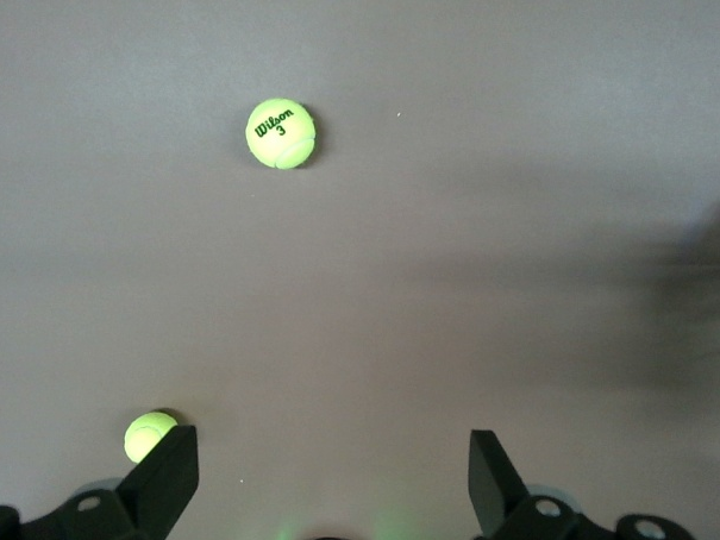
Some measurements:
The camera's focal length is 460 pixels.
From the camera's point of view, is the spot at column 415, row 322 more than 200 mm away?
Yes.

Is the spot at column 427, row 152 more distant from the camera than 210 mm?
Yes.

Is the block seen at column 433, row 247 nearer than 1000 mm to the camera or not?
I'd need a view that shows the block, and this one doesn't.

